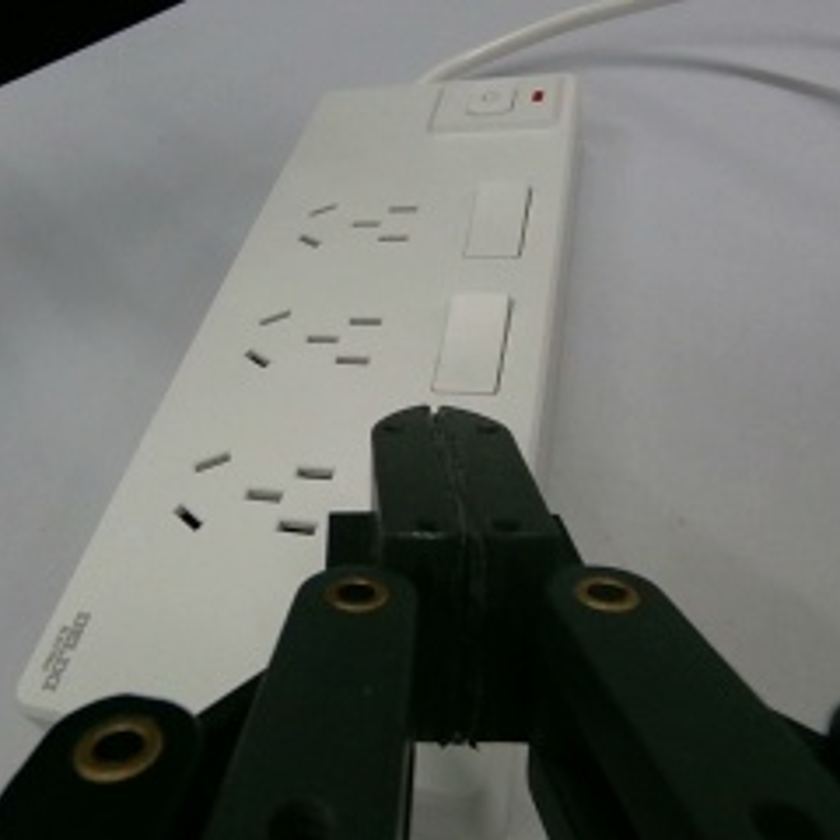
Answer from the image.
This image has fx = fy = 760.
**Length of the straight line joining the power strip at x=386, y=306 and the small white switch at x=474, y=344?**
2.7 cm

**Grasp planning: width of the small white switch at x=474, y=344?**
1.4 cm

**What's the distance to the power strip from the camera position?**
18.1 cm

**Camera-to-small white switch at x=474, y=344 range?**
16.5 cm

